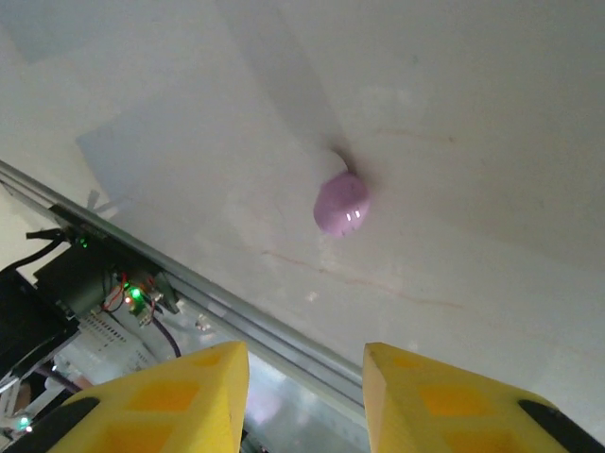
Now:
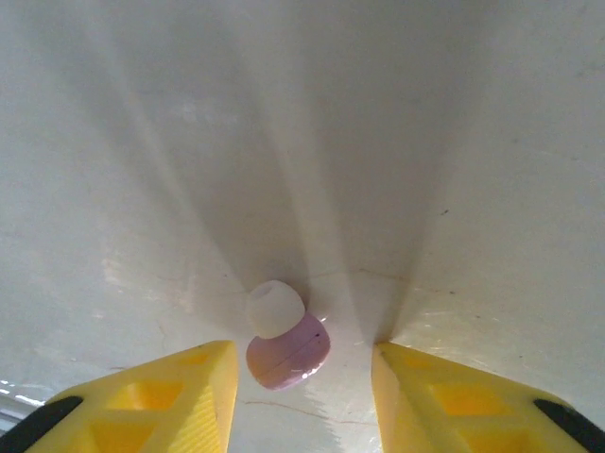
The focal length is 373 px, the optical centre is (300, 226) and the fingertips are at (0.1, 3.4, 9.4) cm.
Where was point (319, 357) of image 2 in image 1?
[357, 201]
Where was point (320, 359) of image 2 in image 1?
[358, 202]
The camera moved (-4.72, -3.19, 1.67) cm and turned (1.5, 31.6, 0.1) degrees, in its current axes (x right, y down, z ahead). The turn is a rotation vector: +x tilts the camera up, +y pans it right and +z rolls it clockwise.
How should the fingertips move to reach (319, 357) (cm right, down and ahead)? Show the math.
In image 1: (357, 201)
Lens distortion: small
With the camera's turn undone = (357, 201) rotated by (-1.5, -31.6, -0.1) degrees = (142, 210)
Shift in x = 142 - 319 = -177 px
Pixels from centre = 142 - 300 = -158 px
Depth = (focal length × move right - pixels from centre × move ahead) / shift = (373 × (-4.72) - (-158) × 1.67) / (-177) = (-1760.56 - (-263.86)) / (-177) = -1496.7 / (-177) = 8.5 cm
Right of the camera = (x - centre x) × depth / focal length = (319 - 300) × 8.5 / 373 = 0.4 cm
Down from the camera = (y - centre y) × depth / focal length = (357 - 226) × 8.5 / 373 = 3.0 cm
From the fingertips = (right, down, depth) - fingertips = (0.4, 3.0, 8.5) - (0.1, 3.4, 9.4) = (0.3, -0.4, -0.9) cm
Between the fingers? yes
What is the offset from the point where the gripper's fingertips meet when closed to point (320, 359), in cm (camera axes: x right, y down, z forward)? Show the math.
In image 1: (358, 202)
Lens distortion: small
With the camera's turn undone = (358, 202) rotated by (-1.5, -31.6, -0.1) degrees = (144, 211)
Shift in x = 144 - 320 = -176 px
Pixels from centre = 144 - 300 = -156 px
Depth = (focal length × move right - pixels from centre × move ahead) / shift = (373 × (-4.72) - (-156) × 1.67) / (-176) = (-1760.56 - (-260.52)) / (-176) = -1500.04 / (-176) = 8.5 cm
Right of the camera = (x - centre x) × depth / focal length = (320 - 300) × 8.5 / 373 = 0.5 cm
Down from the camera = (y - centre y) × depth / focal length = (359 - 226) × 8.5 / 373 = 3.0 cm
From the fingertips = (right, down, depth) - fingertips = (0.5, 3.0, 8.5) - (0.1, 3.4, 9.4) = (0.4, -0.4, -0.9) cm
Between the fingers? yes
